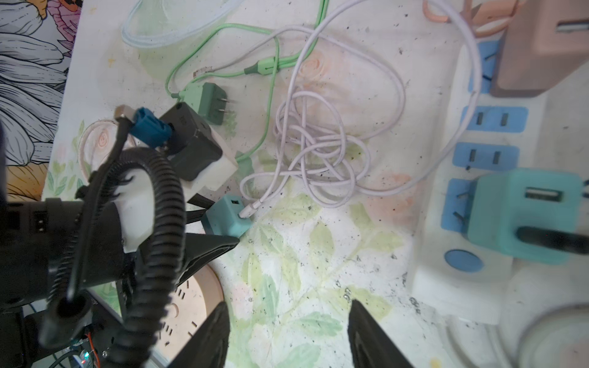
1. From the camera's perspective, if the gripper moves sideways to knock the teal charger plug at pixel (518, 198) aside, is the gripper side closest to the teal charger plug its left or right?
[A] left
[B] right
B
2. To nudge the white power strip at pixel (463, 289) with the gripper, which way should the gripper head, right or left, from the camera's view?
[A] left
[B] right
B
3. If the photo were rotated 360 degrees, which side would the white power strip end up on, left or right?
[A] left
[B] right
B
